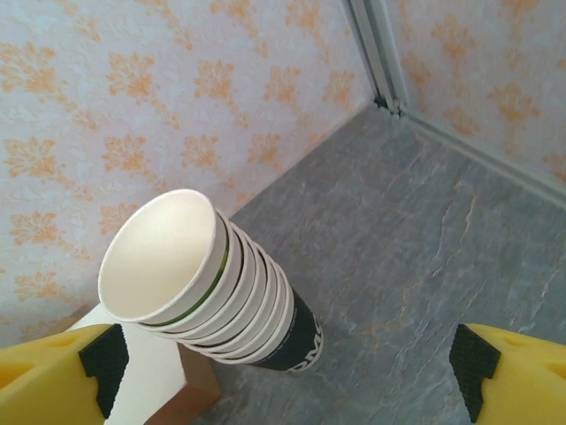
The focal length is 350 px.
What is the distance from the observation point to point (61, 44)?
1.097 feet

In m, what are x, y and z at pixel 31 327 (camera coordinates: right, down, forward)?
(-0.367, 0.169, 0.493)

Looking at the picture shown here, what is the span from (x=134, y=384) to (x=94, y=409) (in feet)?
1.114

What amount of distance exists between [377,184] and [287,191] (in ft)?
0.417

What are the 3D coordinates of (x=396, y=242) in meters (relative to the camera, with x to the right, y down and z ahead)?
(0.119, 0.035, 0.372)

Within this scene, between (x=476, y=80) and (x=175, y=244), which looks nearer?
(x=175, y=244)

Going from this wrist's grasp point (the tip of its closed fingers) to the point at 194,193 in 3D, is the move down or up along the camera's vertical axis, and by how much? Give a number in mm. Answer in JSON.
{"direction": "up", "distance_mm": 46}

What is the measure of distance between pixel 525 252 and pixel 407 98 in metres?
0.297

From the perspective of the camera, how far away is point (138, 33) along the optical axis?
0.358m

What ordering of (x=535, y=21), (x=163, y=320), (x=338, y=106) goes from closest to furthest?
(x=163, y=320), (x=535, y=21), (x=338, y=106)

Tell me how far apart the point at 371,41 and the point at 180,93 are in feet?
0.856

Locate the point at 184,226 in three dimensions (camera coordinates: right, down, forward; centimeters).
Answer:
(-7.0, 1.1, 23.6)

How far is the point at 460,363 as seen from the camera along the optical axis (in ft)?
0.292

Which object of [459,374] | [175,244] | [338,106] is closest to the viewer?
[459,374]

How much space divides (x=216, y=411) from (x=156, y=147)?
12.28 inches

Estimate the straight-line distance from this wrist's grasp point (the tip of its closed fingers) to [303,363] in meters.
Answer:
0.249

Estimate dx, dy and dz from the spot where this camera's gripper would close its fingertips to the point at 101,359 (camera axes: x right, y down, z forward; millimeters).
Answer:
(-45, 1, -11)

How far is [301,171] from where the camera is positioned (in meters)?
0.501

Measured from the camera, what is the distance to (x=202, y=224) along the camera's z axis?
0.756ft

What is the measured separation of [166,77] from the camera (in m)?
0.395

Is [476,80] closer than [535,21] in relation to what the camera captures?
No

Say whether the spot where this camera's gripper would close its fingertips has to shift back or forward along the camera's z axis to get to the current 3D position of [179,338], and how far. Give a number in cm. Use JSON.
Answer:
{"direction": "forward", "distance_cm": 11.7}

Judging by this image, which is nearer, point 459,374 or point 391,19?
point 459,374

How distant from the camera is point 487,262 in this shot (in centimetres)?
31.9

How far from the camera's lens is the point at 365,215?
40.9 centimetres

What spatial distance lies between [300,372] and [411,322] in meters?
0.119

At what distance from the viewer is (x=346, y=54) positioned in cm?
48.5
